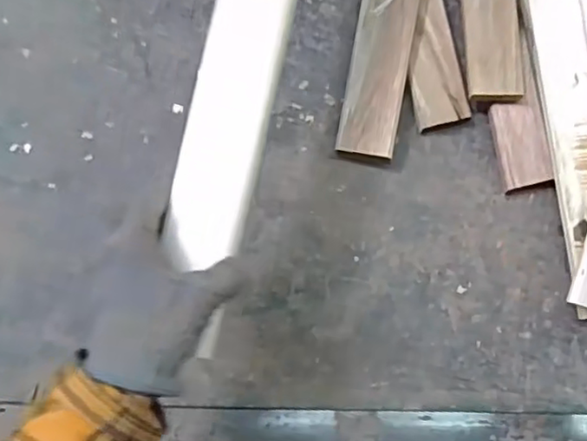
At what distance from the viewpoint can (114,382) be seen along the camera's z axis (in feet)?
1.185

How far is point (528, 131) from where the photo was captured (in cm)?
56.0

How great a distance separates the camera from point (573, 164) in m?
0.540

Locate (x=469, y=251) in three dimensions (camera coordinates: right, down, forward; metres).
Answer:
(0.165, 0.029, 0.561)

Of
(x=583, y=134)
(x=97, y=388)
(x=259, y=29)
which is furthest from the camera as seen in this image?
(x=583, y=134)

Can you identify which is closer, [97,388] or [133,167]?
[97,388]

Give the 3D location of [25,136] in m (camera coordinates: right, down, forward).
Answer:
(-0.214, -0.065, 0.589)

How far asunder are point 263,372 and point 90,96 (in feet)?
0.910

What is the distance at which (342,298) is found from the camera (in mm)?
554

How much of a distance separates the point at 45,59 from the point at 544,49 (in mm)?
437

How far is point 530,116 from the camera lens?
56.4 centimetres

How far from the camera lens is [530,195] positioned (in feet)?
1.856

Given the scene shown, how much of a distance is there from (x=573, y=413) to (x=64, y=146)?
1.648 ft

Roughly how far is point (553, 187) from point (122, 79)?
0.396 m

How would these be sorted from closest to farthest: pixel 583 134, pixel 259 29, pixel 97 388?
pixel 97 388
pixel 259 29
pixel 583 134

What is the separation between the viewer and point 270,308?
1.823 feet

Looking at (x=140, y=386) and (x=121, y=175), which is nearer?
(x=140, y=386)

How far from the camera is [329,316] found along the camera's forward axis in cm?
55.0

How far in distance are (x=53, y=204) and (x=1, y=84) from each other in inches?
4.32

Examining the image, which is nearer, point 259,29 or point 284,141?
point 259,29

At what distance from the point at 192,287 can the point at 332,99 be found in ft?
0.884

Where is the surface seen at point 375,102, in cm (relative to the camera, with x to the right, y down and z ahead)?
(7.5, -10.3, 56.0)

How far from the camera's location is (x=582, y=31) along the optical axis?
55.5 centimetres
